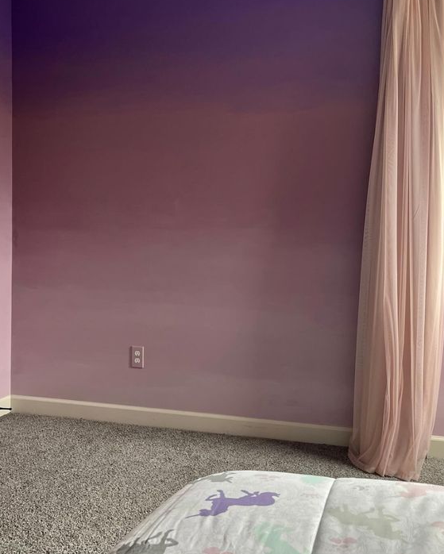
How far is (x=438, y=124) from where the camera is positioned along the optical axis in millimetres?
2488

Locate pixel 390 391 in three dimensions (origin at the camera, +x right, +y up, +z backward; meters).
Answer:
(0.73, -0.50, -2.56)

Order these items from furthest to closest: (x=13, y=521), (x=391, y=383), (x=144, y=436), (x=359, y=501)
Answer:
(x=144, y=436) > (x=391, y=383) > (x=13, y=521) > (x=359, y=501)

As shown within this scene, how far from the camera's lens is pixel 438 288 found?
2529mm

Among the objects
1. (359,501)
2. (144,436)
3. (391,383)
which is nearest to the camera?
(359,501)

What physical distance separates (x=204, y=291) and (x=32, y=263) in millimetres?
1065

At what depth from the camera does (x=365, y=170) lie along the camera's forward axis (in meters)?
2.82

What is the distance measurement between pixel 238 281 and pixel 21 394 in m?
1.48

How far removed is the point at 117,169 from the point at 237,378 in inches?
51.7

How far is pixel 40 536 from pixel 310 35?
2478 mm

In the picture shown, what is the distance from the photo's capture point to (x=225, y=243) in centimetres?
306

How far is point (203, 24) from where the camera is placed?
305 centimetres

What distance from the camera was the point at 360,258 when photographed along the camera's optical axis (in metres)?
2.85

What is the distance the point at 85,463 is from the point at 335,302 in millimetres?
1391

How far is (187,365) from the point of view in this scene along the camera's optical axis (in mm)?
3152

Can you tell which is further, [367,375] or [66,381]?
[66,381]

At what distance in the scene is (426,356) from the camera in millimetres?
2555

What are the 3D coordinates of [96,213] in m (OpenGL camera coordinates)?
(-0.70, 0.35, -3.28)

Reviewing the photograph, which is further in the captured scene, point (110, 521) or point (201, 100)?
point (201, 100)

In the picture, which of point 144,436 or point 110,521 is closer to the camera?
point 110,521

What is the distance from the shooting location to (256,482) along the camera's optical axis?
108 cm

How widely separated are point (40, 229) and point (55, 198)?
206 millimetres

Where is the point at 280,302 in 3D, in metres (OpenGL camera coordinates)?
(0.30, -0.13, -2.98)
